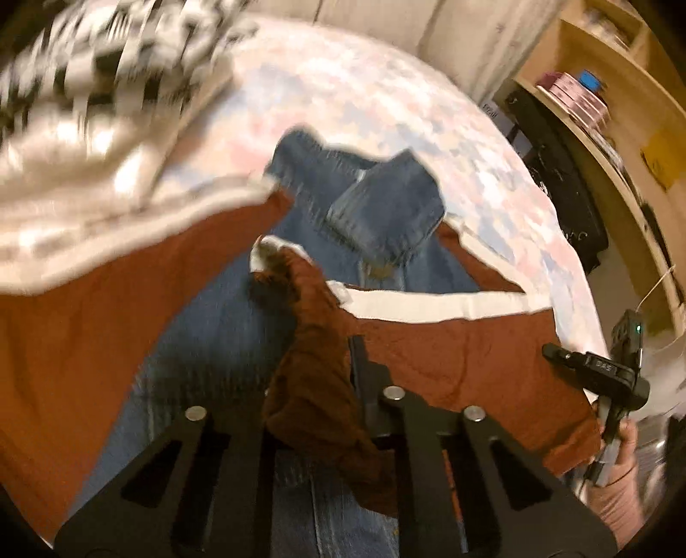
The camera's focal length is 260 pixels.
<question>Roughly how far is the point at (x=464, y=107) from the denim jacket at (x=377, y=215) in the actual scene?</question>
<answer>~718mm.</answer>
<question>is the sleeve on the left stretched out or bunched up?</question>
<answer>stretched out</answer>
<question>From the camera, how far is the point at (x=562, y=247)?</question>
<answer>~443mm.</answer>
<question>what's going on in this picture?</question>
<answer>a gripper is over a blue denim and rust-brown jacket lying on a pastel-patterned bed, with another gripper holding one sleeve at the right and wooden shelves behind.</answer>
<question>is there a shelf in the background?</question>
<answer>yes, a wooden one</answer>
